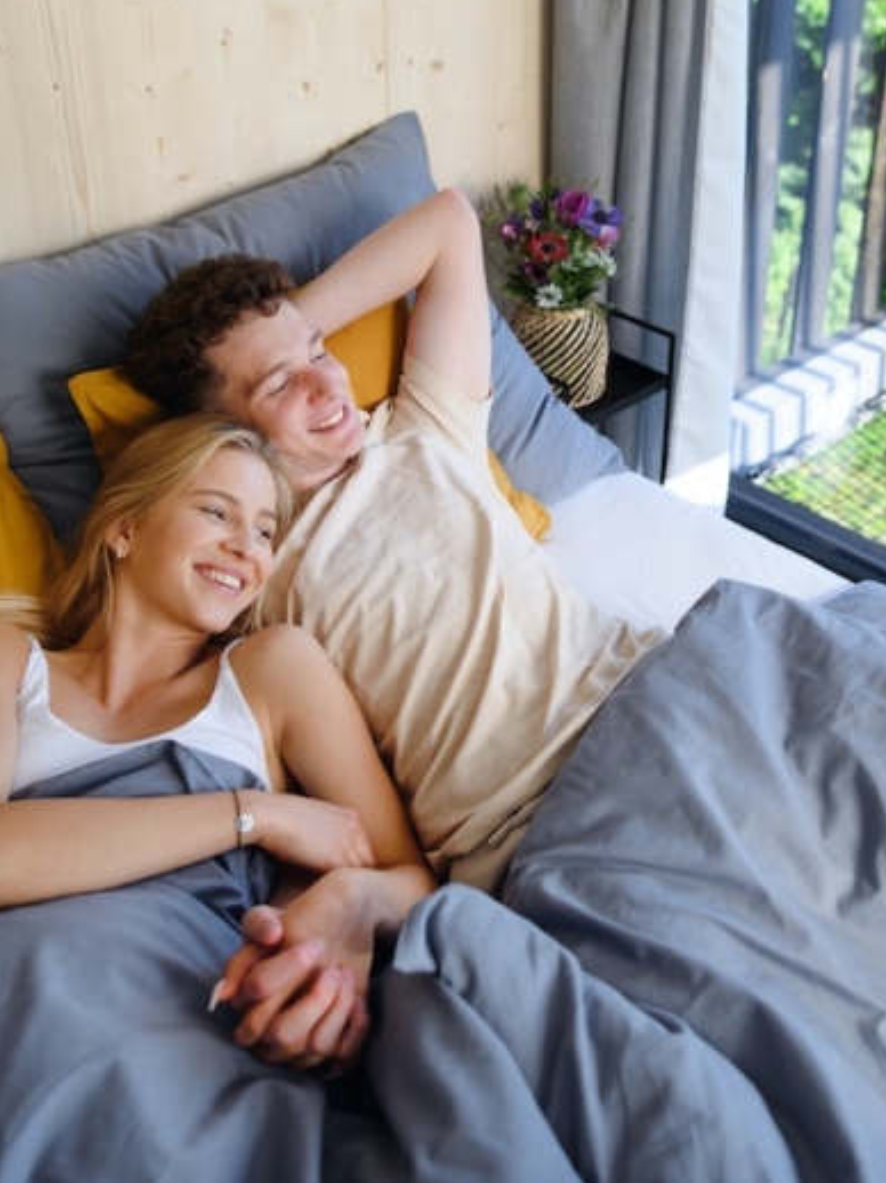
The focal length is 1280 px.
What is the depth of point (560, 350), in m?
2.074
